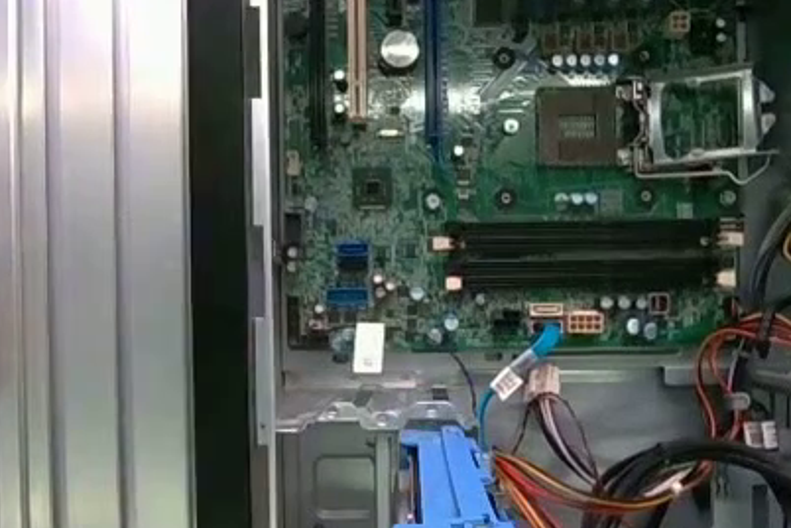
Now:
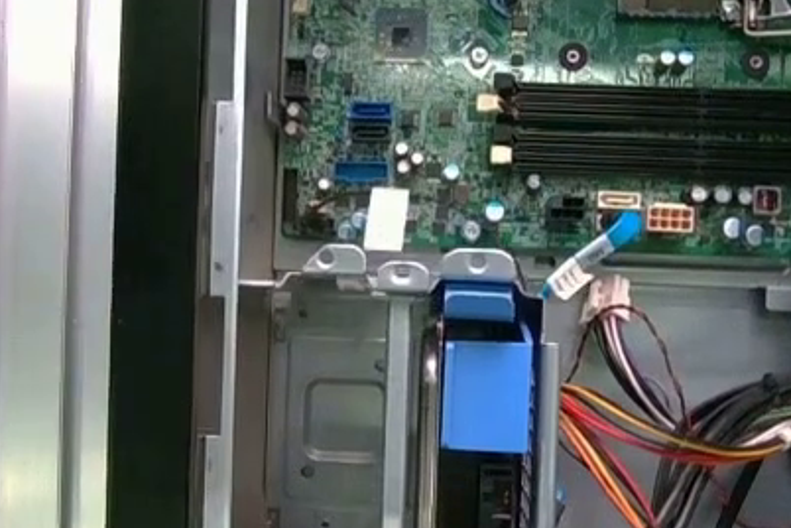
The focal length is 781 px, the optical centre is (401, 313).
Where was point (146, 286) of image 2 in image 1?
[218, 443]
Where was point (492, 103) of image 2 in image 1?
[445, 243]
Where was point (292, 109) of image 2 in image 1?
[291, 252]
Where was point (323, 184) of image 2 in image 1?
[319, 308]
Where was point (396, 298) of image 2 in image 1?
[380, 433]
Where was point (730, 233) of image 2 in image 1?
[632, 330]
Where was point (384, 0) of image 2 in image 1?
[358, 161]
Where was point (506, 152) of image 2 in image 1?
[458, 281]
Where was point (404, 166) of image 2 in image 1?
[380, 292]
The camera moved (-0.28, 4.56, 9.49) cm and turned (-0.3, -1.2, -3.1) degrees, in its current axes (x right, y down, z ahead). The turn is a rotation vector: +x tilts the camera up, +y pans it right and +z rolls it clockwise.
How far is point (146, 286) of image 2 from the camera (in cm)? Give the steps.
Match in image 1: (218, 443)
Lens distortion: small
Without the rotation = (218, 443) rotated by (0.3, 1.2, 3.1) degrees = (229, 429)
Shift in y = 429 - 286 = 143 px
Pixels from centre = 429 - 313 = 116 px
Depth = (focal length * move down - pixels from centre * move ahead) / shift = (781 * 4.56 - 116 * 9.49) / 143 = (3561.36 - 1100.84) / 143 = 2460.52 / 143 = 17.2 cm
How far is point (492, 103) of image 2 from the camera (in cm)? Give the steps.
Match in image 1: (445, 243)
Lens distortion: small
Without the rotation = (445, 243) rotated by (0.3, 1.2, 3.1) degrees = (465, 242)
Shift in y = 242 - 103 = 139 px
Pixels from centre = 242 - 313 = -71 px
Depth = (focal length * move down - pixels from centre * move ahead) / shift = (781 * 4.56 - (-71) * 9.49) / 139 = (3561.36 - (-673.79)) / 139 = 4235.15 / 139 = 30.5 cm
